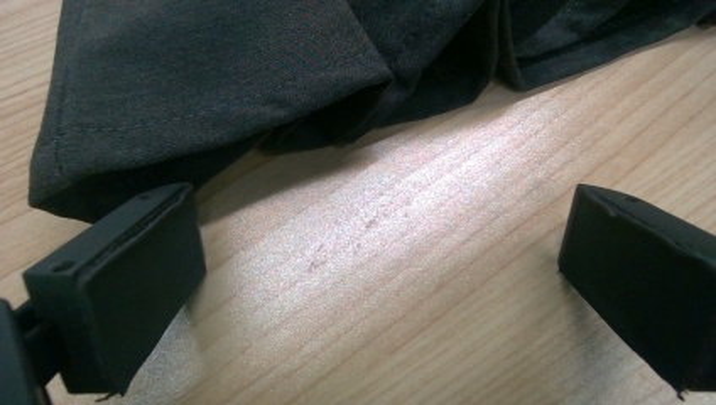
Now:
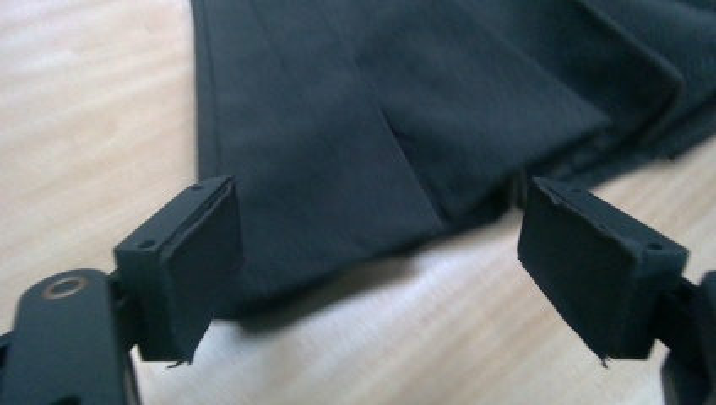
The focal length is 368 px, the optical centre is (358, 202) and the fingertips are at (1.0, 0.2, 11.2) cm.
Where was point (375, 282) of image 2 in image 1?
[305, 176]
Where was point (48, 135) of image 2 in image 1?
out of view
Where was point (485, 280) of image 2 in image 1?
[458, 169]
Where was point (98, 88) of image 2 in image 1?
out of view
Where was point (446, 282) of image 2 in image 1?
[404, 172]
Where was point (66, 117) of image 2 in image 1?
out of view
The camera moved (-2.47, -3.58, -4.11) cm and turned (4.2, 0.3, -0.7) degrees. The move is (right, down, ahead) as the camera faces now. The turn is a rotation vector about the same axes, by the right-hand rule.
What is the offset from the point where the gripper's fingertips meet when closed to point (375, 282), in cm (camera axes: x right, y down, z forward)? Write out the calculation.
In image 1: (305, 176)
Lens distortion: small
Without the rotation = (305, 176) rotated by (-4.2, -0.3, 0.7) degrees = (303, 202)
Disparity in y = 202 − 282 = -80 px
Pixels from centre = 202 − 202 = 0 px
Depth = (focal length × move down − pixels from centre × move ahead) ÷ disparity = (368 × (-3.58) − 0 × (-4.11)) ÷ (-80) = (-1317.44 − 0) ÷ (-80) = -1317.44 ÷ (-80) = 16.5 cm
Right of the camera = (x − centre x) × depth ÷ focal length = (375 − 358) × 16.5 ÷ 368 = 0.8 cm
Down from the camera = (y − centre y) × depth ÷ focal length = (282 − 202) × 16.5 ÷ 368 = 3.6 cm
Offset = (right, down, depth) − fingertips = (0.8, 3.6, 16.5) − (1.0, 0.2, 11.2) = (-0.2, 3.4, 5.3) cm
Between the fingers? no
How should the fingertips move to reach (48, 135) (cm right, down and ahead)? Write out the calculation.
In image 1: out of view, so can't triangulate
Depth ≈ 18.1 cm
Right of the camera ≈ -15.4 cm
Down from the camera ≈ -3.3 cm
Offset = (right, down, depth) − fingertips = (-15.4, -3.3, 18.1) − (1.0, 0.2, 11.2) = (-16.4, -3.5, 6.9) cm
Between the fingers? no
